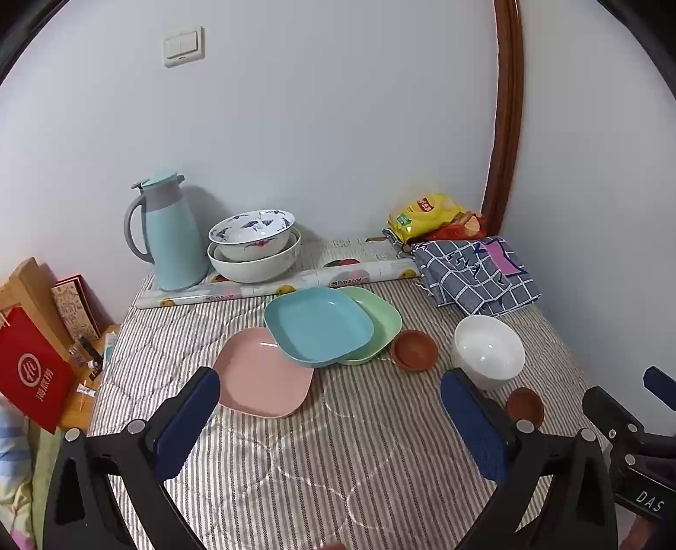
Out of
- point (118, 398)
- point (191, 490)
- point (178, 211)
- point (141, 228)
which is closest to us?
point (191, 490)

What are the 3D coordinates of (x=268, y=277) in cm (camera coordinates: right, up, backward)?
(-13.1, -0.3, -49.0)

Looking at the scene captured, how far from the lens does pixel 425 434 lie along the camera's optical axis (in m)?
0.284

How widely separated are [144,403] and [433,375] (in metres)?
0.448

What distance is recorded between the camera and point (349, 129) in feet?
1.783

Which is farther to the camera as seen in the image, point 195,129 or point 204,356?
point 195,129

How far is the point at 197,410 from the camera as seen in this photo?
0.077m

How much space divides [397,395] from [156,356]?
1.311 feet

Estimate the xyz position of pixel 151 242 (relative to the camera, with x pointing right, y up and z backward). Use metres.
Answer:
(-0.368, 0.071, -0.432)

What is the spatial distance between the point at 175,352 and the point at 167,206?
0.275m

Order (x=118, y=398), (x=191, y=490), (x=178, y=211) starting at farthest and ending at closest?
(x=178, y=211)
(x=118, y=398)
(x=191, y=490)

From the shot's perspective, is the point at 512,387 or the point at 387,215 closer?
the point at 512,387

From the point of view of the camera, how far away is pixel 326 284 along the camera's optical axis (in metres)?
0.506

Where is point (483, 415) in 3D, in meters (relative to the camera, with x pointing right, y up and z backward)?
(0.047, -0.044, -0.067)

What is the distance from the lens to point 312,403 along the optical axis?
0.324 meters

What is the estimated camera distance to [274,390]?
0.334 meters

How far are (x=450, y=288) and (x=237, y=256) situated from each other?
15.59 inches

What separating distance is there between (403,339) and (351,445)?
0.178m

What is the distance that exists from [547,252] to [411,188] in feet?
1.352

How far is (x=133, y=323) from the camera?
0.419 metres

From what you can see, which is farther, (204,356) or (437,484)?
(204,356)

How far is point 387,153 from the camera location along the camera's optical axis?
595mm

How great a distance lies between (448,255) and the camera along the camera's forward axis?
1.682 ft
